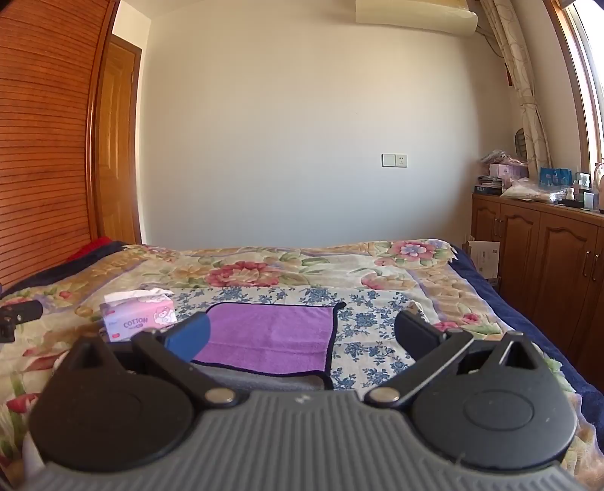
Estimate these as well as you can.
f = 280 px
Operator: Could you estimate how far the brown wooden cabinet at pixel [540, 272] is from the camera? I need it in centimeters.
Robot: 87.1 centimeters
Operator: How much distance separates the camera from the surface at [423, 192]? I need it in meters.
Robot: 1.592 meters
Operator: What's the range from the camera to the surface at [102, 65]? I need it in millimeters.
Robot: 753 millimeters
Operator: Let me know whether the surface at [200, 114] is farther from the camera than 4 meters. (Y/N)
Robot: N
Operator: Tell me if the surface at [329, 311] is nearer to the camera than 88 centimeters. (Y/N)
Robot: Y
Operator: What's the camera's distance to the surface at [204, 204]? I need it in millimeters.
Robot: 1764 millimeters
